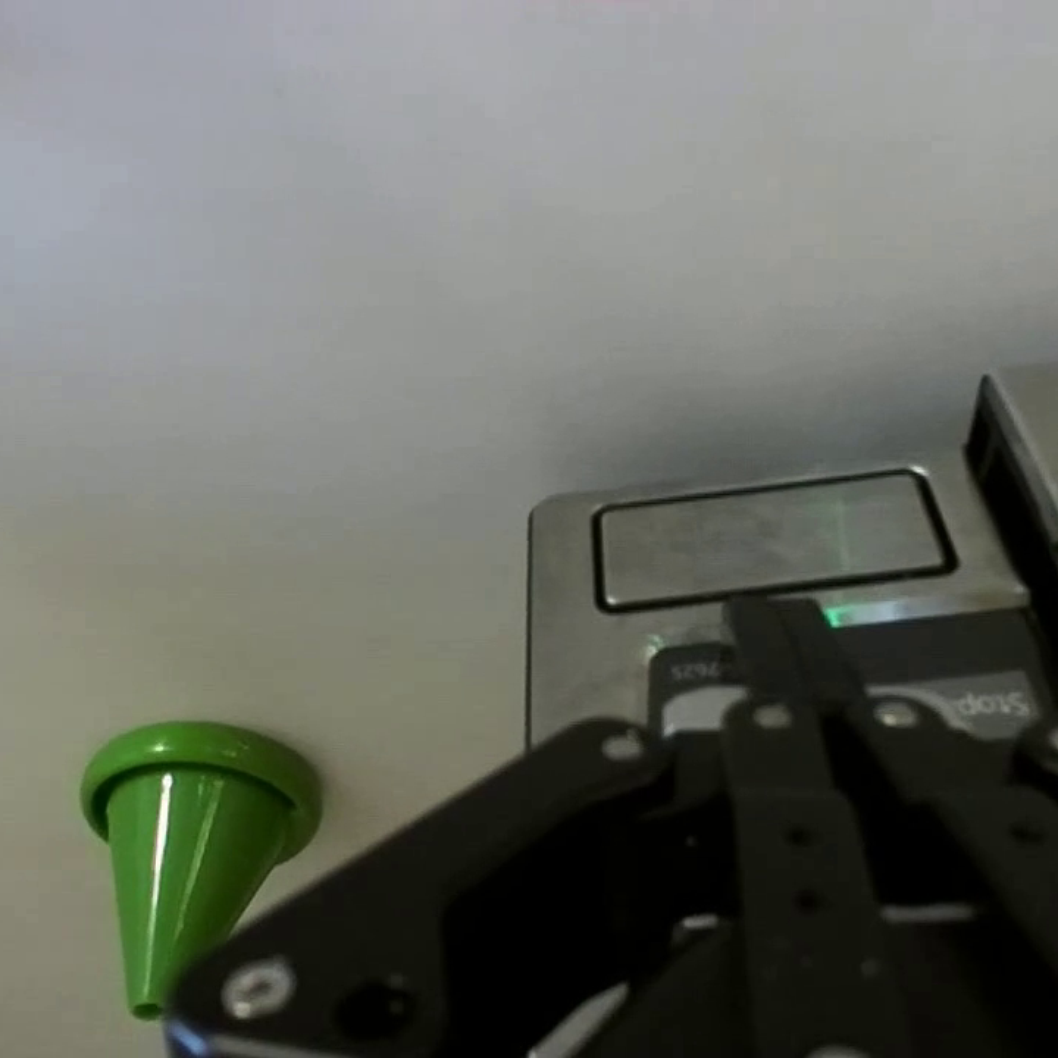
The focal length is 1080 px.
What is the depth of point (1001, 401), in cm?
19.4
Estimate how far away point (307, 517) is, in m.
0.259
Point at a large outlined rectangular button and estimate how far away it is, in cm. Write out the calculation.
Location: (769, 542)
Opposite edges: (593, 560), (941, 518)
Size in pixels = sqrt((941 - 593)^2 + (560 - 518)^2) = 351 px
Actual size: about 6.3 cm
Distance = focal length * actual size / size in pixels = 1080 * 6.3 / 351 = 19.4 cm
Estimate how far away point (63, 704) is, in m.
0.308
